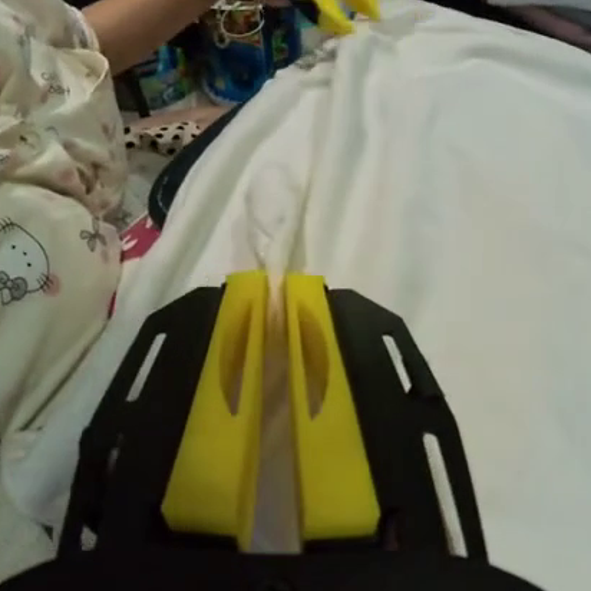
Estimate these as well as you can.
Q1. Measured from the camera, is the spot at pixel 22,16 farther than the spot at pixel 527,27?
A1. No.

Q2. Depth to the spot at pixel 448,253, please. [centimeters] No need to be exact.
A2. About 30 centimeters.

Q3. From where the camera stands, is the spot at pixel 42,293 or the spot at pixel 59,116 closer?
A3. The spot at pixel 42,293.

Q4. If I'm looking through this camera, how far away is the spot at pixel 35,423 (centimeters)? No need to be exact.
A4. About 27 centimeters.

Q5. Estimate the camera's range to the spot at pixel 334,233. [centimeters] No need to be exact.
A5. About 31 centimeters.

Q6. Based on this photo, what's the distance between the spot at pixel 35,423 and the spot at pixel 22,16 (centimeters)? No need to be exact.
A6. About 38 centimeters.

